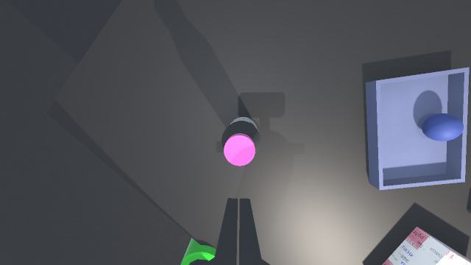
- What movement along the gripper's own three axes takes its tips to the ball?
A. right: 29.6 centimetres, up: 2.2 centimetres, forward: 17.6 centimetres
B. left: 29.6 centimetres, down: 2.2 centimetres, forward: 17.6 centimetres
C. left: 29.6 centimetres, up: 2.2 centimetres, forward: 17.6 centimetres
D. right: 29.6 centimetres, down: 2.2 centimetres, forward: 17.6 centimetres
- A
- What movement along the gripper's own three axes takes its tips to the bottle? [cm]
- Right: 0.2 centimetres, up: 1.9 centimetres, forward: 7.5 centimetres.
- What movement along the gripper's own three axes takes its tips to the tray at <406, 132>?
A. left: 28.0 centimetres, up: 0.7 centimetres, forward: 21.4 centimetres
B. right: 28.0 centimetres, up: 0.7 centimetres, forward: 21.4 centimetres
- B
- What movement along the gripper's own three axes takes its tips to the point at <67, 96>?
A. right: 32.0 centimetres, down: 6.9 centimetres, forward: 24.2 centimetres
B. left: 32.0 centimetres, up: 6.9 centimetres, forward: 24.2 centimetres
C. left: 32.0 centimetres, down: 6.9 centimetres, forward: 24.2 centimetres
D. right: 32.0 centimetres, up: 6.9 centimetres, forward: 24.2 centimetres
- B
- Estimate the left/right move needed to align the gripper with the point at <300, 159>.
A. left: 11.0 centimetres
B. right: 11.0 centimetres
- B
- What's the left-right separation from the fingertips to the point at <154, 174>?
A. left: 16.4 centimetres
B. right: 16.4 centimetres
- A
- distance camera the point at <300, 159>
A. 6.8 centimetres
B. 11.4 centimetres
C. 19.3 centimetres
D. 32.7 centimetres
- D
